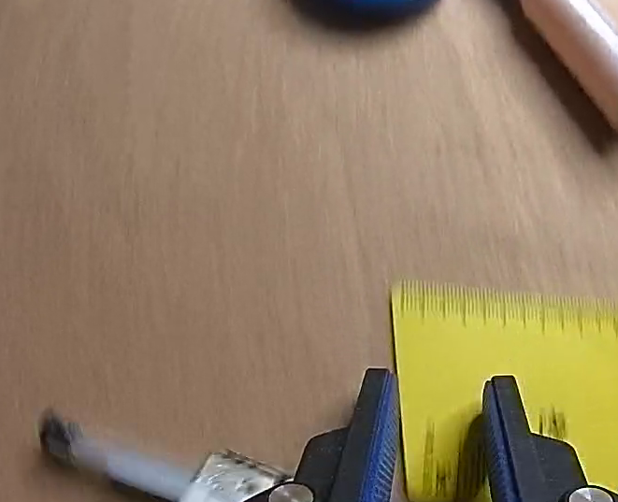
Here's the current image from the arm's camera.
<question>please estimate depth for the point at (293, 58)
Use mm. Digits only.</question>
<answer>158</answer>
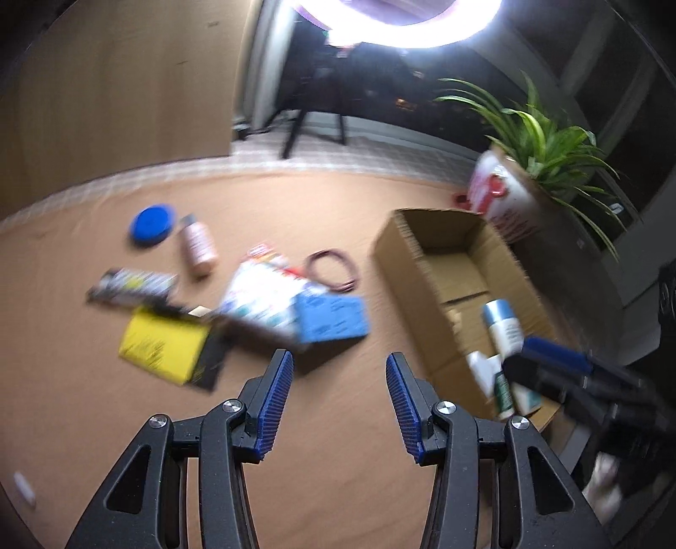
<question>please estimate depth for the point at (323, 458)
Use mm. Digits only.</question>
<answer>167</answer>
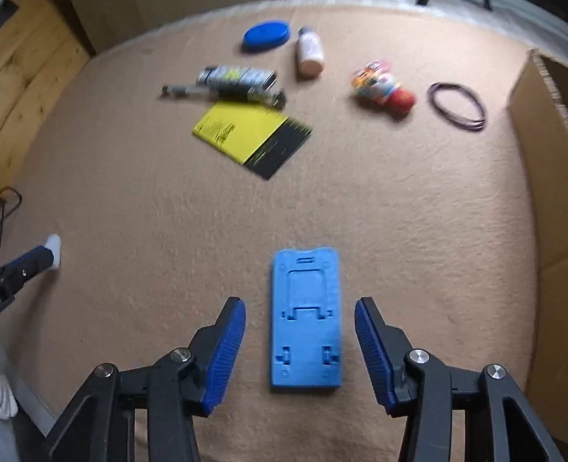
<question>please estimate depth for the point at (223, 67)
Use mm. Digits only.</question>
<answer>221</answer>
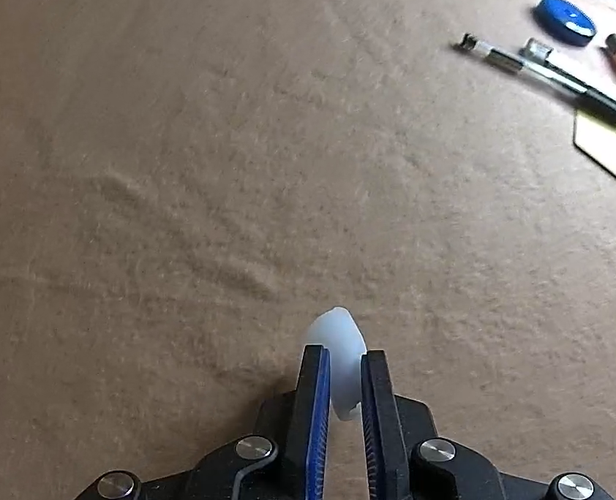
<question>please estimate depth for the point at (567, 30)
Use mm. Digits only.</question>
<answer>256</answer>
